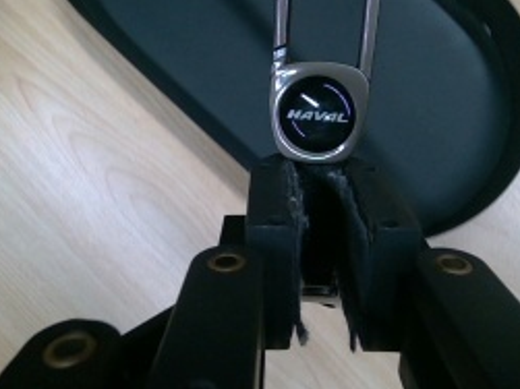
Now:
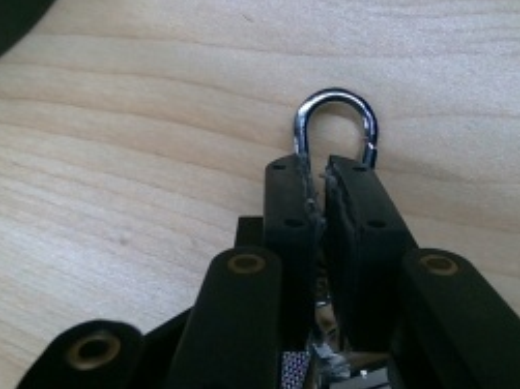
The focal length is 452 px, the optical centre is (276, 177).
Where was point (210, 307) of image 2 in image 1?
on the gripper
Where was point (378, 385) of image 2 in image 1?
out of view
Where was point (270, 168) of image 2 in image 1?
on the gripper
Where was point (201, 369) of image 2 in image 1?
on the gripper
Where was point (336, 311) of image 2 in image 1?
on the gripper
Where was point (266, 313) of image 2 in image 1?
on the gripper
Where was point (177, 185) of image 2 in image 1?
hidden
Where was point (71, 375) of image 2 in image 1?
on the gripper
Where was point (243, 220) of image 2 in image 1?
on the gripper
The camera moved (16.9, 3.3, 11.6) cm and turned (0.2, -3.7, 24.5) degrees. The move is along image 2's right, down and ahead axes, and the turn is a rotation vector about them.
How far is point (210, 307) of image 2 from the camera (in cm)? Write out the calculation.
Same point in image 1: it moves with the camera, so can't triangulate
Depth by eye ≈ 6.2 cm
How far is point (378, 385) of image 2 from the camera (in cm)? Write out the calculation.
Same point in image 1: out of view, so can't triangulate
Depth by eye ≈ 8.6 cm
